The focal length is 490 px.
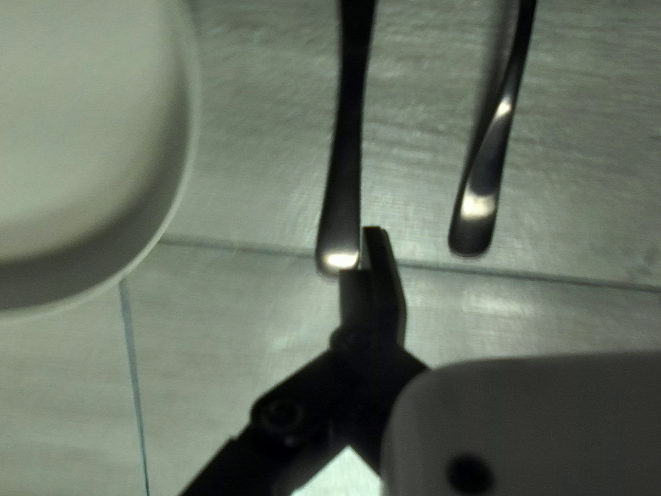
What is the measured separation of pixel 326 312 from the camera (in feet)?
0.86

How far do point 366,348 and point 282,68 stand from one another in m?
0.13

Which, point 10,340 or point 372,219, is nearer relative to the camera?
point 372,219

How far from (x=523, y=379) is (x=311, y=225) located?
0.16 metres

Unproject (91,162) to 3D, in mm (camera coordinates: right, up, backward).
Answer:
(-102, 36, -210)

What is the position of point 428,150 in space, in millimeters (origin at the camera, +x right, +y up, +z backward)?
(42, 42, -211)

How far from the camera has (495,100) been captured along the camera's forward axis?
0.20 meters

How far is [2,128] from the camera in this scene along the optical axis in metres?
0.20

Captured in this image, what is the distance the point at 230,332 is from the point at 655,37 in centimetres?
23.3

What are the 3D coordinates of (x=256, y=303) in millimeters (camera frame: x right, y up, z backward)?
(-39, -29, -259)

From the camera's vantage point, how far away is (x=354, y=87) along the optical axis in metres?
0.20

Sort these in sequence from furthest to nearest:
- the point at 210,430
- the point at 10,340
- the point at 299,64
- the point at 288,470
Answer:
the point at 210,430 > the point at 10,340 > the point at 299,64 > the point at 288,470

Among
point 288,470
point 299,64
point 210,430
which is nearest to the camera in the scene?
point 288,470

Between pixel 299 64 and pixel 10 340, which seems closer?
pixel 299 64

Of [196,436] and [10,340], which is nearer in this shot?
[10,340]

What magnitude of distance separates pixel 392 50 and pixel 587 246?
13.6cm

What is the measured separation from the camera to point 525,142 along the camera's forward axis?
209mm

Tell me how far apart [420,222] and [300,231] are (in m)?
0.06

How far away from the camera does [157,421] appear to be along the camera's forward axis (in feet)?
1.03

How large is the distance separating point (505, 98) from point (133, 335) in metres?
0.22

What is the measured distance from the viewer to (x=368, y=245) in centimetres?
13.7

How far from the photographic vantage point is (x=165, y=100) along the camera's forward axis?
7.57 inches

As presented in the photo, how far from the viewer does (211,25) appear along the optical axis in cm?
18.1
